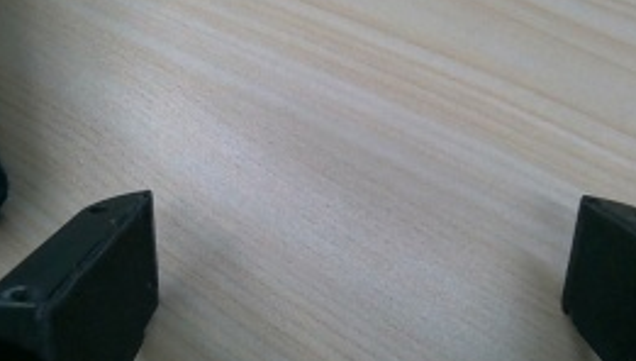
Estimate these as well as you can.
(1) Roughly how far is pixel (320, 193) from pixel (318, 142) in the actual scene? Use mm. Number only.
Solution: 13
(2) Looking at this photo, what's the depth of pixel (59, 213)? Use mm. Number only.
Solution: 113
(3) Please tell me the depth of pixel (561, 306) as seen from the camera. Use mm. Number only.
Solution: 105
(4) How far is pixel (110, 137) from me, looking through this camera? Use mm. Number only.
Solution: 123
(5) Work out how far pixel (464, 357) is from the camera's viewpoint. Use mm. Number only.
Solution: 100
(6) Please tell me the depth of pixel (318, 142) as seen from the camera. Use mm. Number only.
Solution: 123
